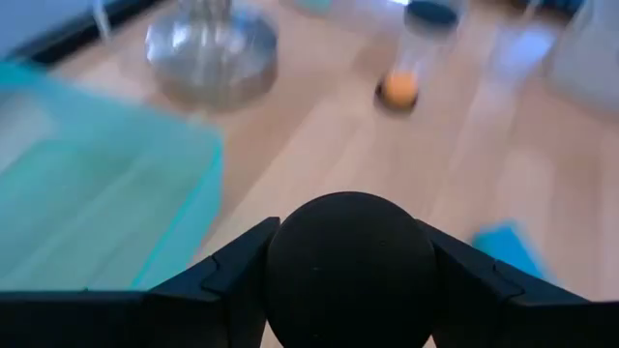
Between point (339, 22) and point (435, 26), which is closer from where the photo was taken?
point (435, 26)

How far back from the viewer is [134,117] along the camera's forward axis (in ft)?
0.725

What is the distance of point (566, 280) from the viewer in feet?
0.800

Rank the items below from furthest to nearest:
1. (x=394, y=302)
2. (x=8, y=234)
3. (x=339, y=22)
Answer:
(x=339, y=22) > (x=8, y=234) > (x=394, y=302)

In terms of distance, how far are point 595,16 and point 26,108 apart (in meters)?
0.545

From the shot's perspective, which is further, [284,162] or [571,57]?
[571,57]

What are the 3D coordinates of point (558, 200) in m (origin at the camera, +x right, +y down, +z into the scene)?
(0.228, 0.021, 0.287)

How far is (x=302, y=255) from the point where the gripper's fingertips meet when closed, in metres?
0.034

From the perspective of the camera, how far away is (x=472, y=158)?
0.303m

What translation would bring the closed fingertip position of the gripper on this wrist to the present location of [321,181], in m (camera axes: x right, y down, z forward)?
(-0.002, -0.016, 0.159)

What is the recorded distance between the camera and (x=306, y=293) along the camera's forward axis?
7.5cm

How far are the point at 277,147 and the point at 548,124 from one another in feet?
0.990

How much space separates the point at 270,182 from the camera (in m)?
0.262

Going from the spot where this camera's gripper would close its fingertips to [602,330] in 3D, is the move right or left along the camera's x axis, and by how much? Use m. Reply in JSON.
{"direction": "right", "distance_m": 0.027}

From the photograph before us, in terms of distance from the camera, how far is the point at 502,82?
0.375m

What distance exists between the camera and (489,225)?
26.4 centimetres

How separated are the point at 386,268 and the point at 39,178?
28.1cm

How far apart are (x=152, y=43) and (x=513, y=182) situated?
1.183 feet

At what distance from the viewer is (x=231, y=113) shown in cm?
29.8

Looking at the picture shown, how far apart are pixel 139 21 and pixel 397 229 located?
0.403m

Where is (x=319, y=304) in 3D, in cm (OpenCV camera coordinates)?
(0.2, 3.1, 7.5)

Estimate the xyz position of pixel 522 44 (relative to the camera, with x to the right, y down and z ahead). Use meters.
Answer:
(0.290, -0.183, 0.427)

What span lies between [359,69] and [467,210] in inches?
7.59

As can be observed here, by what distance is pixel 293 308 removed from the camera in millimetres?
75

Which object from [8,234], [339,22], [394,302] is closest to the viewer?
[394,302]

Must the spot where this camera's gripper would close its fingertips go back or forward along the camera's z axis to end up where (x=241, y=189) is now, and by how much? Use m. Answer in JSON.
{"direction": "forward", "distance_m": 0.145}

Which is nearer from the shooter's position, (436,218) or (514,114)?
(436,218)
